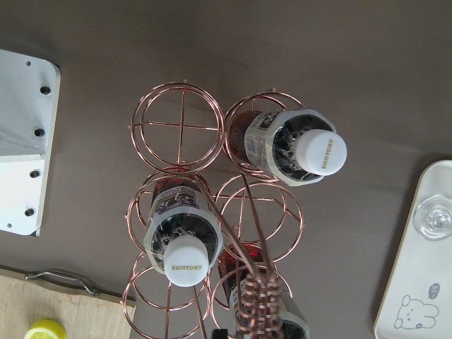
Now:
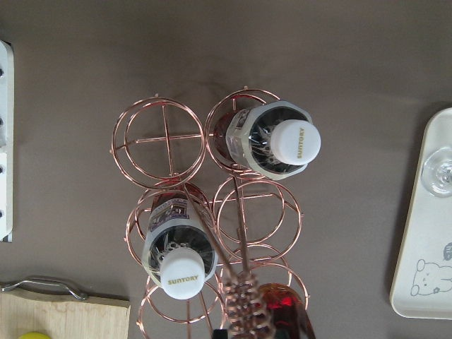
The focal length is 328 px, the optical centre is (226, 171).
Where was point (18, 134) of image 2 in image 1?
[56, 144]
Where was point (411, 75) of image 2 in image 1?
[411, 126]
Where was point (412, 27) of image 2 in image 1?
[415, 84]
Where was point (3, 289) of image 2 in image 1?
[26, 277]
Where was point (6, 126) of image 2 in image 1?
[47, 136]
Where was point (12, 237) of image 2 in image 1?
[39, 232]
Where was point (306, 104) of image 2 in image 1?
hidden
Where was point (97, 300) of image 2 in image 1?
[107, 297]
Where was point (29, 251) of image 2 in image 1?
[52, 247]
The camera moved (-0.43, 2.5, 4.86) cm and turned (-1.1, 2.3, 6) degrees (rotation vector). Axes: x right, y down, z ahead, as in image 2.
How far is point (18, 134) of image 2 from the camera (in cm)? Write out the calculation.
Same point in image 1: (56, 144)
Lens distortion: small
Corrected for the turn = (56, 144) rotated by (1.1, -2.3, -6) degrees = (36, 156)
Disparity in y = 156 − 134 = 22 px
Pixels from centre = 156 − 171 = -15 px
Depth = (focal length × move down − pixels from centre × move ahead) / disparity = (328 × 2.5 − (-15) × 4.86) / 22 = (820 − (-72.9)) / 22 = 892.9 / 22 = 40.6 cm
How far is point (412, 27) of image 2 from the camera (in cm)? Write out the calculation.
Same point in image 1: (415, 84)
Lens distortion: small
Corrected for the turn = (415, 84) rotated by (1.1, -2.3, -6) degrees = (389, 61)
Disparity in y = 61 − 27 = 34 px
Pixels from centre = 61 − 171 = -110 px
Depth = (focal length × move down − pixels from centre × move ahead) / disparity = (328 × 2.5 − (-110) × 4.86) / 34 = (820 − (-534.6)) / 34 = 1354.6 / 34 = 39.8 cm
